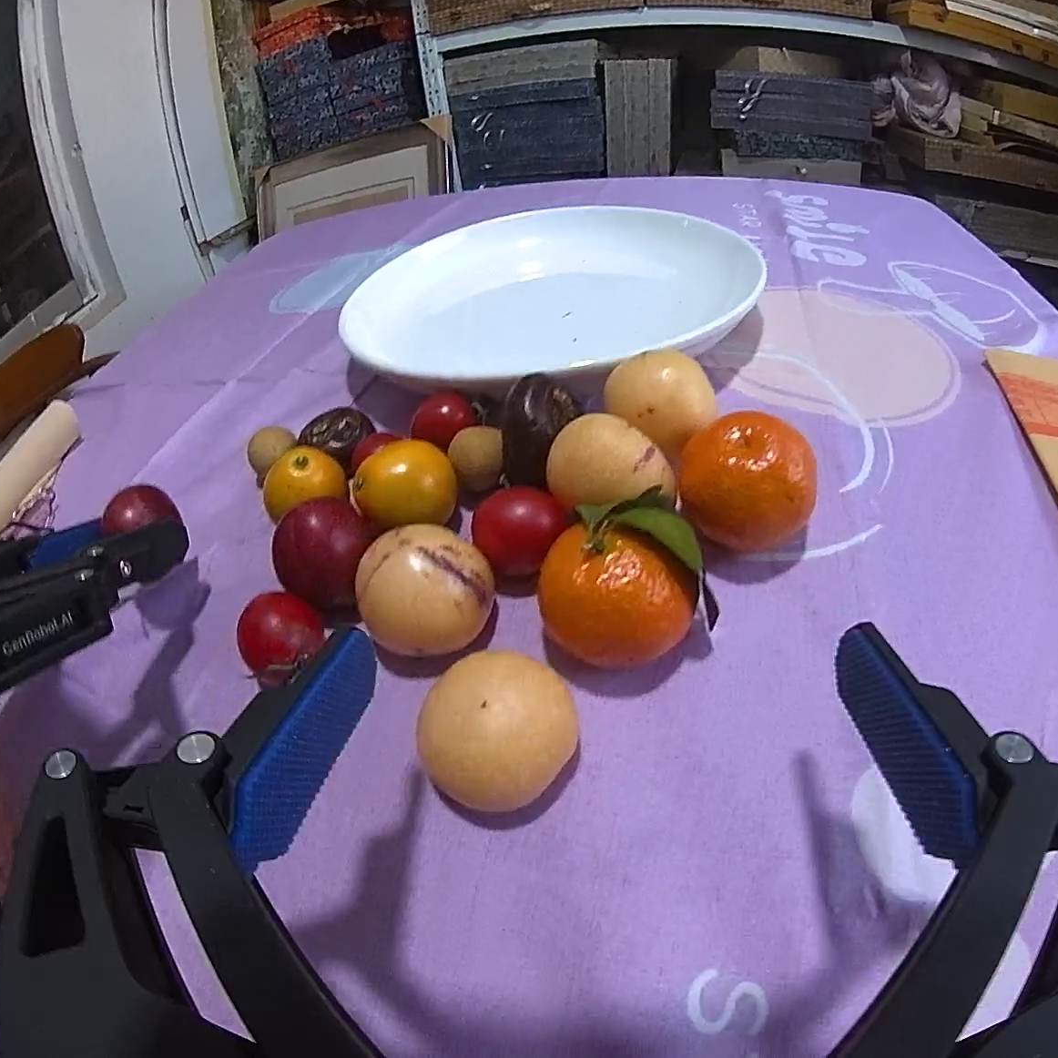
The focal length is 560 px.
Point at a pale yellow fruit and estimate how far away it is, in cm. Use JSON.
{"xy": [600, 460], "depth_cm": 17.5}
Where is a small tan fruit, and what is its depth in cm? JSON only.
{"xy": [473, 452], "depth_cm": 21.1}
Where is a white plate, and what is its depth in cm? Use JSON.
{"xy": [564, 291], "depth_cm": 35.7}
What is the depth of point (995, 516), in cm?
19.4
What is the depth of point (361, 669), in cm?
10.2
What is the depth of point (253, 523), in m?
0.223
